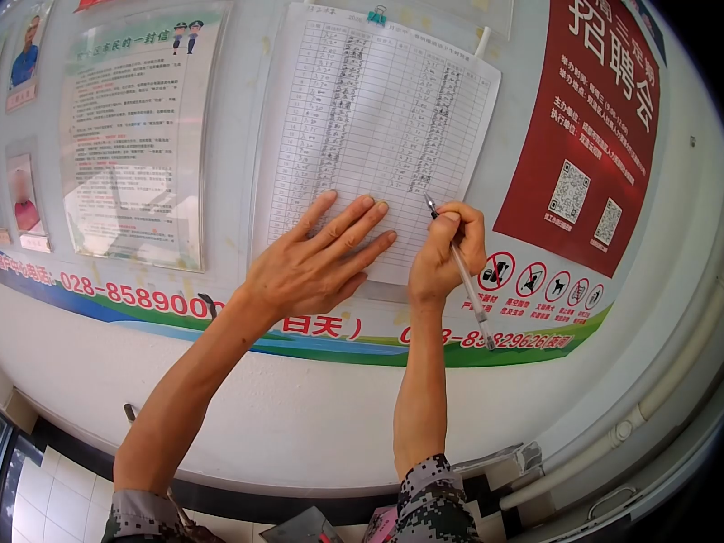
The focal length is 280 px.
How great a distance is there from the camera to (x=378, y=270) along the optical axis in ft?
1.027

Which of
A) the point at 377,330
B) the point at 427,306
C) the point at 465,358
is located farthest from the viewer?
the point at 465,358

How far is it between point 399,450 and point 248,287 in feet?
0.960

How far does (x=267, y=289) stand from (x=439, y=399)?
246mm

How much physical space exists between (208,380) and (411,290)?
22.1cm

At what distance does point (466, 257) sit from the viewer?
243 millimetres

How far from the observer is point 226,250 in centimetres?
27.9

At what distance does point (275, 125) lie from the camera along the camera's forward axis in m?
0.211

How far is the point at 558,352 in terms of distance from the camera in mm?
524

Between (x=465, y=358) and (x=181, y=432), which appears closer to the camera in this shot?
(x=181, y=432)

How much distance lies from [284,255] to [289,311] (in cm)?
6.5

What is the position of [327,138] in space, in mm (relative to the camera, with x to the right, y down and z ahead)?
(-28, -117, 223)

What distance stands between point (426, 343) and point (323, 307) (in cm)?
12.4

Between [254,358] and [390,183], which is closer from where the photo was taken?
[390,183]

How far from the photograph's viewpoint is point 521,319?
1.386ft

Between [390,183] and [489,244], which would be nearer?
[390,183]

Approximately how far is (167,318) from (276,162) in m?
0.273

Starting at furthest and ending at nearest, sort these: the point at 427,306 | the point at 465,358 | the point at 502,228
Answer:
the point at 465,358 > the point at 502,228 > the point at 427,306

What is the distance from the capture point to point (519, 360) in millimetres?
499

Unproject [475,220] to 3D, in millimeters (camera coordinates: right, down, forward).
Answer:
(104, -46, 236)

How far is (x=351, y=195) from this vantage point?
0.262 metres

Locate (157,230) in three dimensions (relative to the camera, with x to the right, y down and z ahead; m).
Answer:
(-0.223, -0.046, 0.242)

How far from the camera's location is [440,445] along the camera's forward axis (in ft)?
1.025
